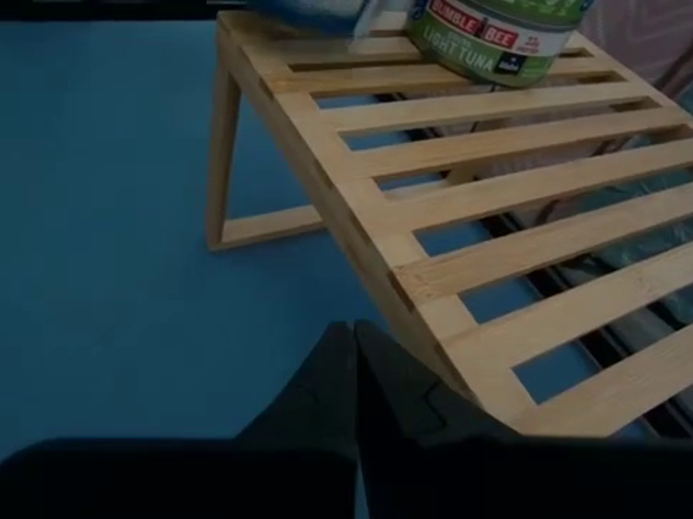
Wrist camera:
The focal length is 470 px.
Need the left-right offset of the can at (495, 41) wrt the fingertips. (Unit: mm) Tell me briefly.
Approximately 80 mm right.
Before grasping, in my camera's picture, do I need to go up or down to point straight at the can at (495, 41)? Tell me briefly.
Up, in its own frame.
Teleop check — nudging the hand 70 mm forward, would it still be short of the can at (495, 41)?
yep
